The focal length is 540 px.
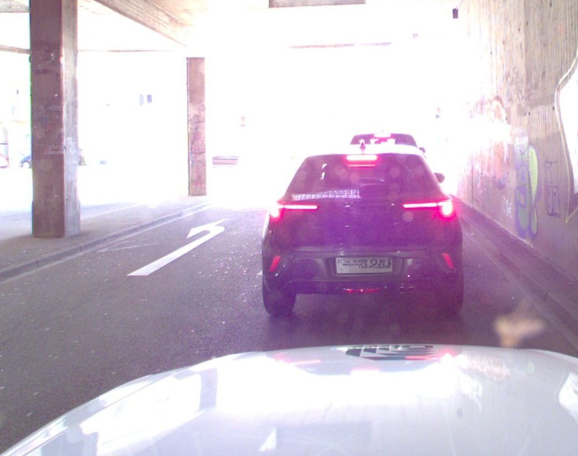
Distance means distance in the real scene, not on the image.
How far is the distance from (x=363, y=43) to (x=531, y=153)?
11.4 m

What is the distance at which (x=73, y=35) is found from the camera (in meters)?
9.21

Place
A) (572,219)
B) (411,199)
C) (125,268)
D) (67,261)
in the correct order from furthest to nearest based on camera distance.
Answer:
(67,261)
(125,268)
(572,219)
(411,199)

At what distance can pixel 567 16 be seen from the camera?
5.01 meters

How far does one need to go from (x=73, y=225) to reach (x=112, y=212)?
10.5 ft

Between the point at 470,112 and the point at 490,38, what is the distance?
2623 mm

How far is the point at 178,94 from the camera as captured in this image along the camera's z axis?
4921cm

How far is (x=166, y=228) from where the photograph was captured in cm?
1063

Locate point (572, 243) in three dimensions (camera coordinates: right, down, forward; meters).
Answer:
(3.04, 0.19, 5.37)

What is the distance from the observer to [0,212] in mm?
15635

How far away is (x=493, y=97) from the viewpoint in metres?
8.79

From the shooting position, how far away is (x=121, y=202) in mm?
16361

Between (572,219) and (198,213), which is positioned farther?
(198,213)

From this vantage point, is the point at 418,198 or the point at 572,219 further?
the point at 572,219

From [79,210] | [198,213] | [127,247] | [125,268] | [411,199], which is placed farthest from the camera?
[198,213]

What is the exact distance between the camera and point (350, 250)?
14.4 ft

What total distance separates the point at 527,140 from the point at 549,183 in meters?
0.99

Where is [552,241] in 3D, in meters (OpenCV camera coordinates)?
(3.19, 0.18, 6.11)

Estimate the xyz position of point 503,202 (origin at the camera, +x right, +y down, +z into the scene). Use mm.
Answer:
(3606, -398, 8529)

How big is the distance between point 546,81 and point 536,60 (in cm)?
40

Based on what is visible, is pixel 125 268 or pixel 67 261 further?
pixel 67 261

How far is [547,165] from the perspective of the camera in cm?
610

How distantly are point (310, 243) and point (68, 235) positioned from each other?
620 centimetres
